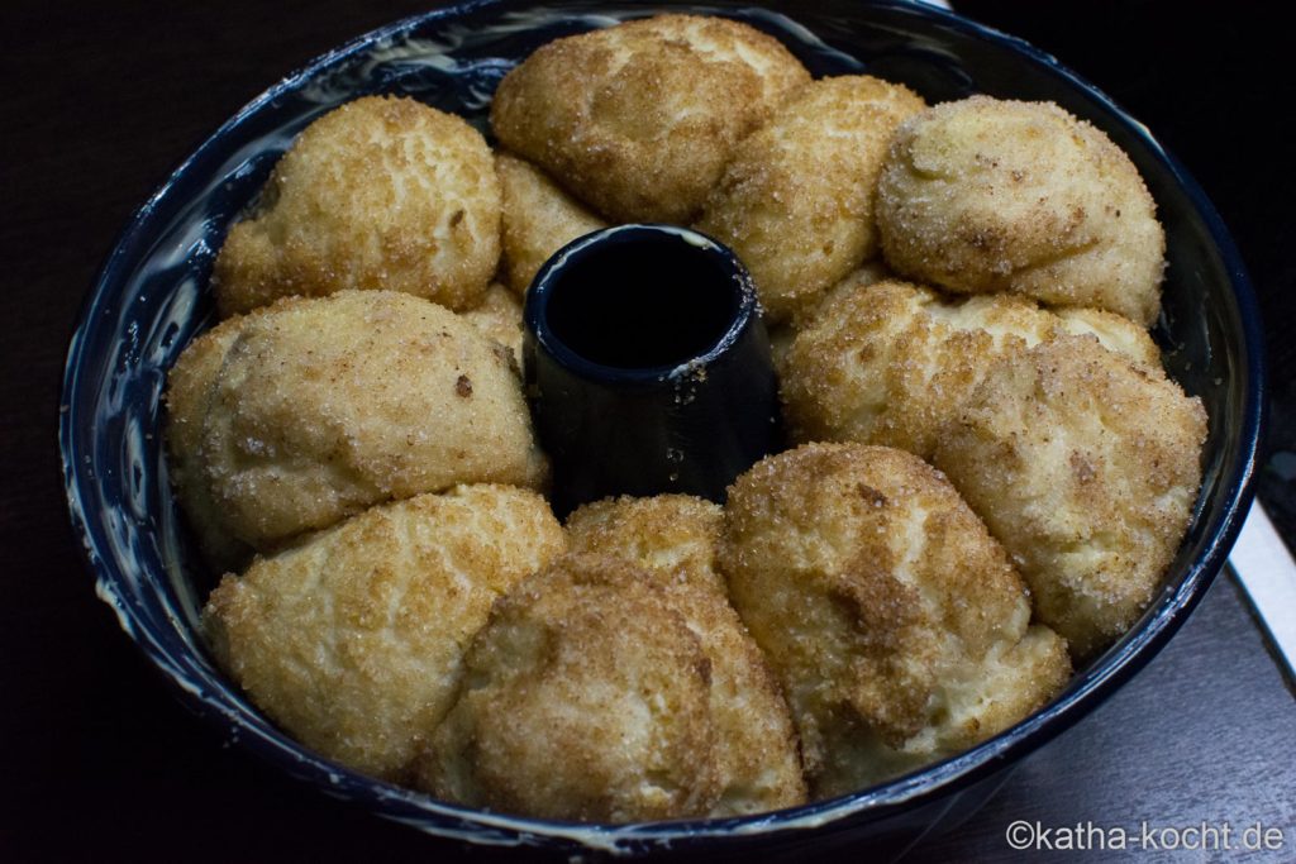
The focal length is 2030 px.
Is the point at 237,203 further back in the scene than the golden brown dough ball @ 918,359?
(a) No (b) Yes
(b) Yes
Camera-wise, the center tube of bundt pan or the point at 777,552, which is closer?
(a) the center tube of bundt pan (b) the point at 777,552
(b) the point at 777,552
How much distance separates the camera from the point at 870,428?
(a) 21.8 inches (b) 10.8 inches (c) 31.0 inches (d) 15.4 inches
(d) 15.4 inches
Along the viewing direction, how far away is the point at 503,669?
(a) 13.7 inches (b) 27.2 inches
(a) 13.7 inches
